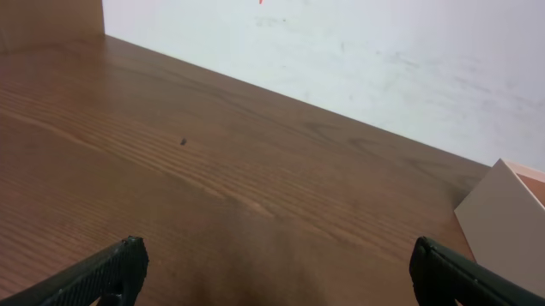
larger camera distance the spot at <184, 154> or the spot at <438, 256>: spot at <184, 154>
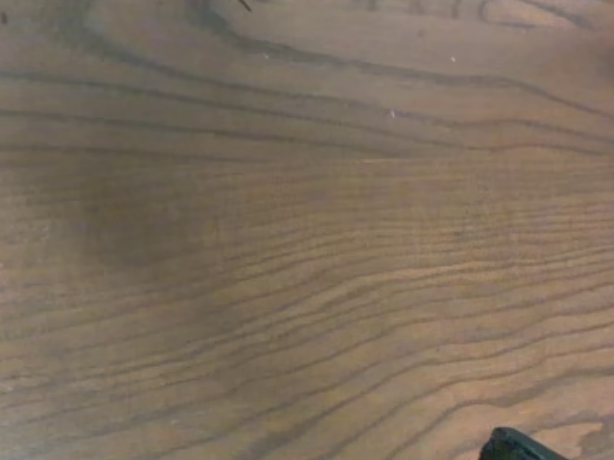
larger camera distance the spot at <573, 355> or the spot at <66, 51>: spot at <573, 355>
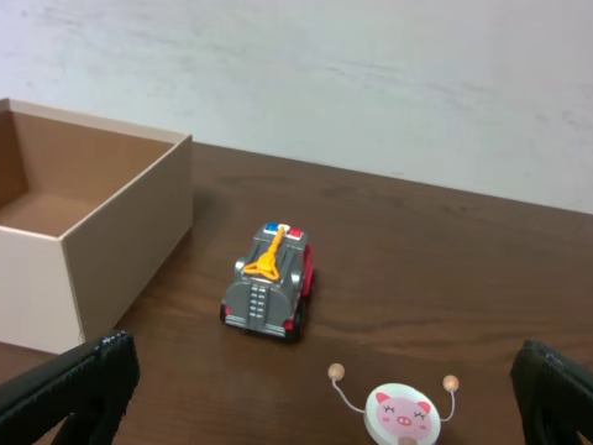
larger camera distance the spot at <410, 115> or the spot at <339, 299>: spot at <410, 115>
